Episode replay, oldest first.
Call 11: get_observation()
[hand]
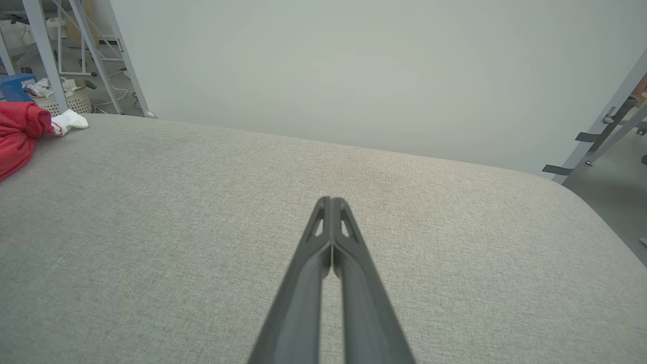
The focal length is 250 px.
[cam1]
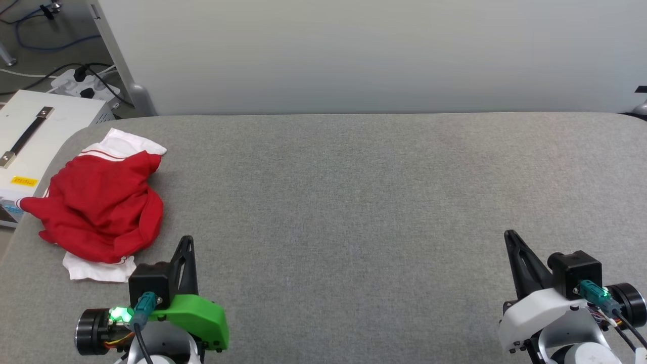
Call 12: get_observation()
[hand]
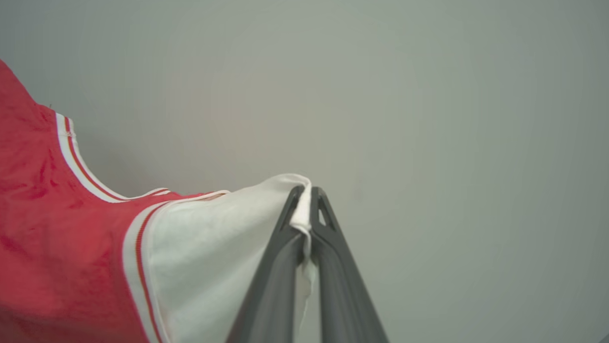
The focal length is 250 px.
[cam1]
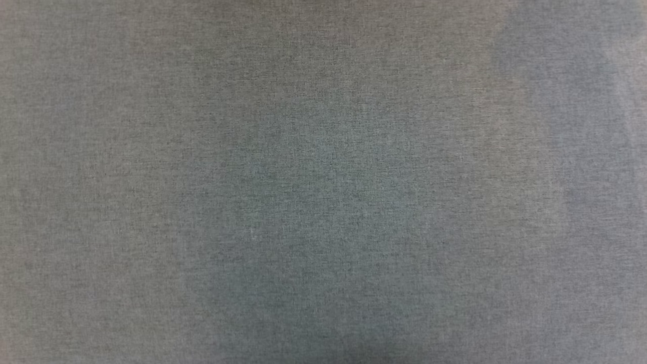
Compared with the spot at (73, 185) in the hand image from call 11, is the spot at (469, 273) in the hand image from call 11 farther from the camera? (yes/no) no
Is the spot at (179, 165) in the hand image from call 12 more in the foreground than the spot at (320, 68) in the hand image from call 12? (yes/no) no
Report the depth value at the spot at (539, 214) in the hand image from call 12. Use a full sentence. The camera depth at the spot at (539, 214) in the hand image from call 12 is 317 mm.
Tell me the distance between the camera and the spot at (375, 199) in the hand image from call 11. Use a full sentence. Seen from the camera, the spot at (375, 199) in the hand image from call 11 lies at a depth of 329 mm.
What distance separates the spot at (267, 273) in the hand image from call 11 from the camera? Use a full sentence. The spot at (267, 273) in the hand image from call 11 lies at roughly 234 mm from the camera.
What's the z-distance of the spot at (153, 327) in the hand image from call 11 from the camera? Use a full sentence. The distance between the camera and the spot at (153, 327) in the hand image from call 11 comes out to 195 mm.
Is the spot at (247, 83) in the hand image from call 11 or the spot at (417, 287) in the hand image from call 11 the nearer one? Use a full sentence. Of the spot at (247, 83) in the hand image from call 11 and the spot at (417, 287) in the hand image from call 11, the camera is closer to the spot at (417, 287) in the hand image from call 11.
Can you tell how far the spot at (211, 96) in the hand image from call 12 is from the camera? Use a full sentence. The spot at (211, 96) in the hand image from call 12 is at a depth of 346 mm.
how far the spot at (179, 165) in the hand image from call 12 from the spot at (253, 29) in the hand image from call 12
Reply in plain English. Straight-line distance, the spot at (179, 165) in the hand image from call 12 to the spot at (253, 29) in the hand image from call 12: 232 mm.
